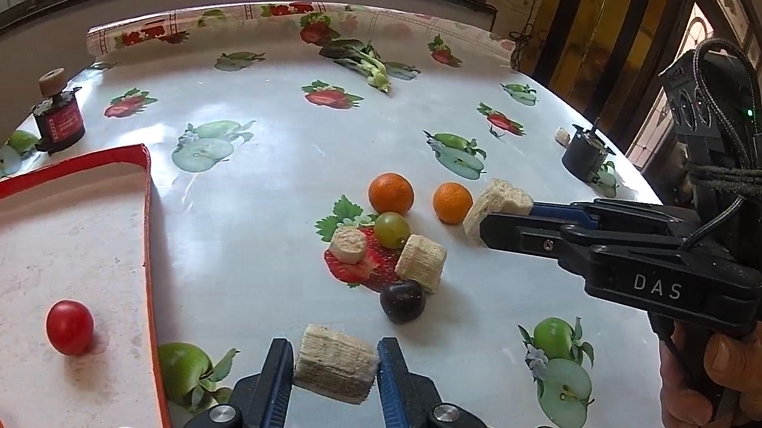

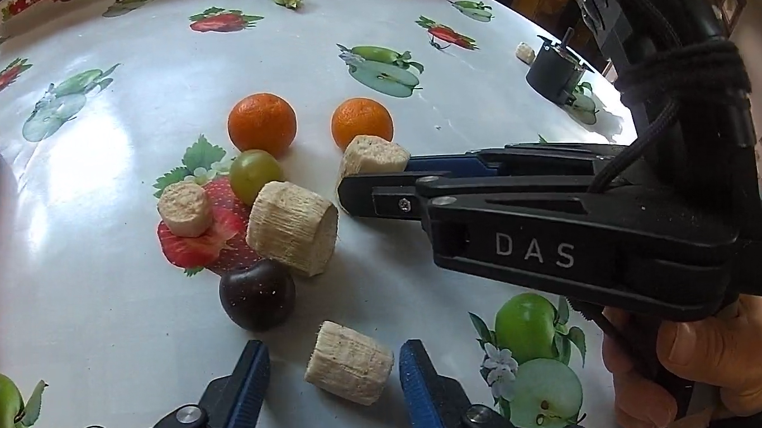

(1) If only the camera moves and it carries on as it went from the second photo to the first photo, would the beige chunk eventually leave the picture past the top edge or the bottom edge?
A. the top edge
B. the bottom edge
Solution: A
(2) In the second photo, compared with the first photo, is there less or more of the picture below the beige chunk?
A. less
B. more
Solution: A
